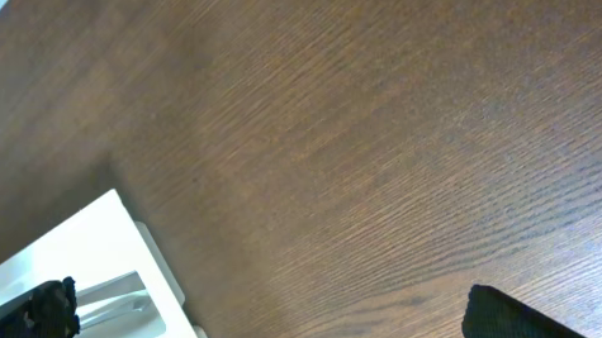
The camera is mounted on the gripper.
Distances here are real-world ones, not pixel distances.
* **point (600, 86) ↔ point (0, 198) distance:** 0.511 m
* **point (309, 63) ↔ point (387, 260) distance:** 0.155 m
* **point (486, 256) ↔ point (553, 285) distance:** 0.043 m
